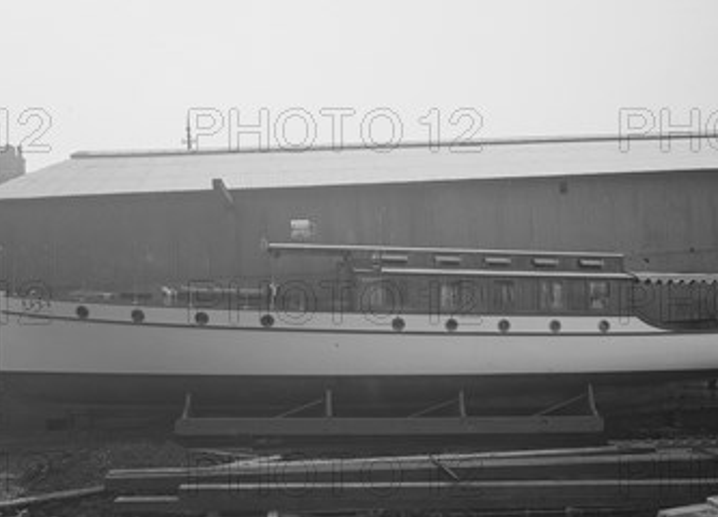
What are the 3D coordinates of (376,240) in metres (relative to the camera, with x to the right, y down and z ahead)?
(0.37, -0.38, 15.74)

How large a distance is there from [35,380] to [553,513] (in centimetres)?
962

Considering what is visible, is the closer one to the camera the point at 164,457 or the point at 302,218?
the point at 164,457

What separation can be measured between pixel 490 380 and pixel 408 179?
14.9 feet

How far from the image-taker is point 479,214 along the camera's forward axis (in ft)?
51.7

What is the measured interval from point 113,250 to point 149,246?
720 mm

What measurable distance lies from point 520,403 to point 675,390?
336 cm

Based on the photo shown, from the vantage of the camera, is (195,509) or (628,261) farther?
(628,261)

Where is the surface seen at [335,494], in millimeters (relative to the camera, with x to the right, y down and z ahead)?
(-231, 2402, 7938)

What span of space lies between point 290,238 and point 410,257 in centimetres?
263

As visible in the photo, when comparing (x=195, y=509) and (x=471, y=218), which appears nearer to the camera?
(x=195, y=509)

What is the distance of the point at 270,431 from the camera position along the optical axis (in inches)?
481

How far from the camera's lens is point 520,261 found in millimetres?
14505

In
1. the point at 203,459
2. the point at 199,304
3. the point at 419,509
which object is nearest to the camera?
the point at 419,509

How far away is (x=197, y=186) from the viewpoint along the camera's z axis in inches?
629

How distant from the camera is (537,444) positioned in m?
12.7

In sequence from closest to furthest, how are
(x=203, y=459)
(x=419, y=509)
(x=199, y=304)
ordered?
1. (x=419, y=509)
2. (x=203, y=459)
3. (x=199, y=304)

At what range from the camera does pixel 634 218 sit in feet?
51.8

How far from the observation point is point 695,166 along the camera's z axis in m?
15.9

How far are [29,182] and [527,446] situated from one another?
39.0 ft

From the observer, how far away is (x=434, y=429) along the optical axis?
41.0ft

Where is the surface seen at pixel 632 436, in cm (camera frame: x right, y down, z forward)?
(487, 315, 1348)

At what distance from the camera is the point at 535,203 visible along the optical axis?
15767 mm
